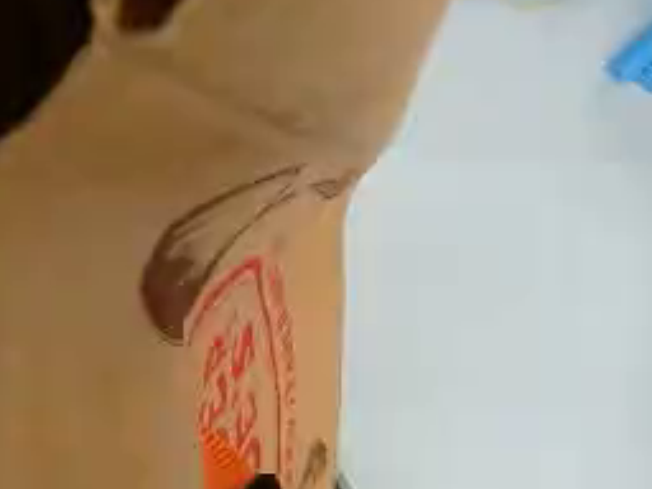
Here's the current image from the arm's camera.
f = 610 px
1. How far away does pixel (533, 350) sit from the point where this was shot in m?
1.51
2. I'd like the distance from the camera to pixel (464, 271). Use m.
1.48
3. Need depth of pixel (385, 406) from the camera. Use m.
1.45
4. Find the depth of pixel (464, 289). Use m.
1.48
